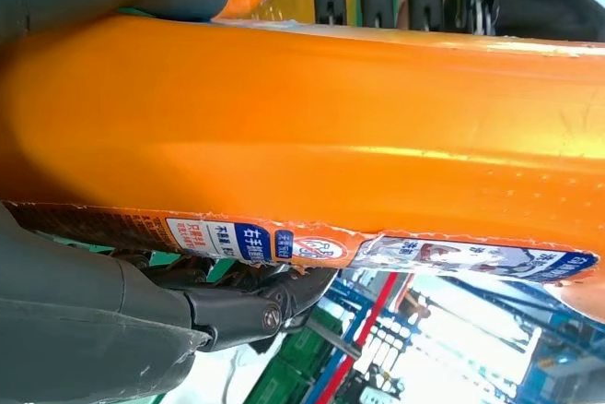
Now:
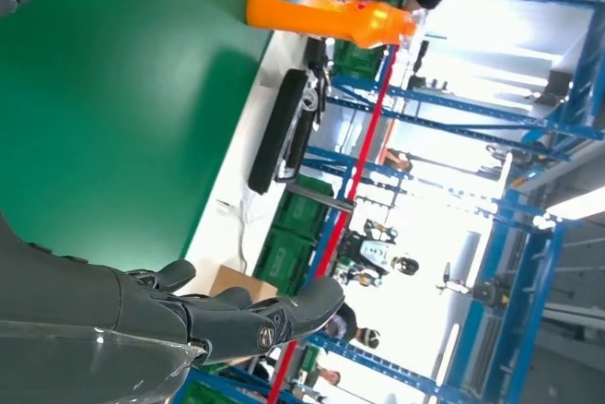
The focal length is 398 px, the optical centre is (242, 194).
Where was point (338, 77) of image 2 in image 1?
hidden
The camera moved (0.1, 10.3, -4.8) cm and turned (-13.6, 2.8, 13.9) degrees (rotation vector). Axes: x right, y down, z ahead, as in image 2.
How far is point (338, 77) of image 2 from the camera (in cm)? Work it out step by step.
Same point in image 1: hidden, so can't triangulate
Estimated depth: about 290.6 cm
